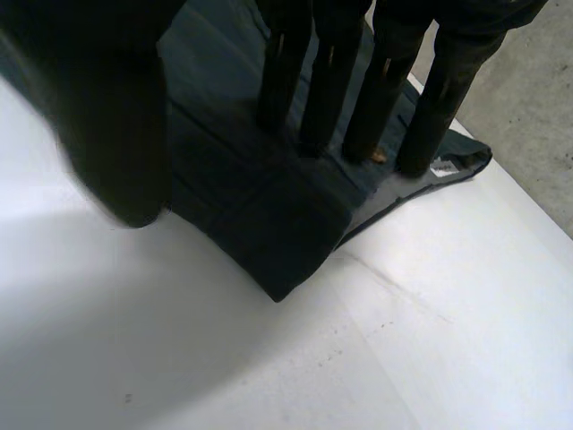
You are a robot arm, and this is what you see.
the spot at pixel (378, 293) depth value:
0.190m
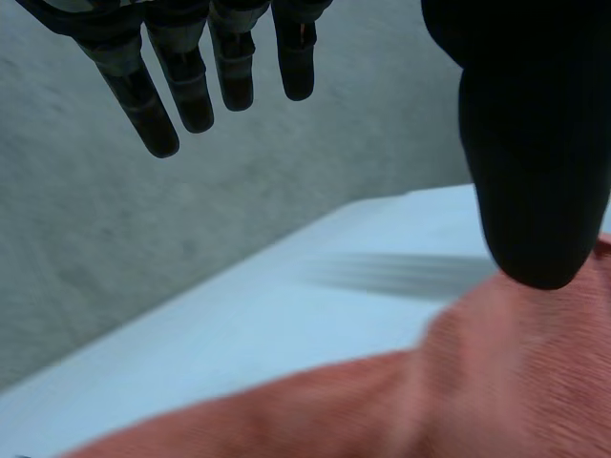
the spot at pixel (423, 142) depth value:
1.175m
